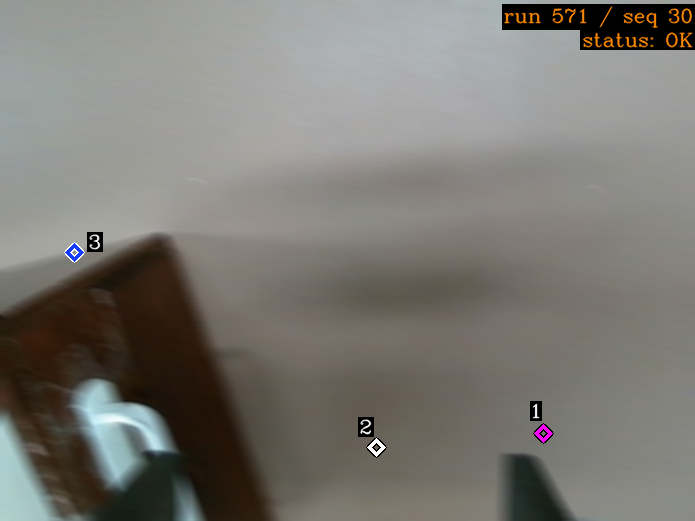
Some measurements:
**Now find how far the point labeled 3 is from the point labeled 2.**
33.9cm

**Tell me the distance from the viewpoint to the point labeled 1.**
50.7cm

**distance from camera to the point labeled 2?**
54.0cm

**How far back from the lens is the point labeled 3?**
52.2cm

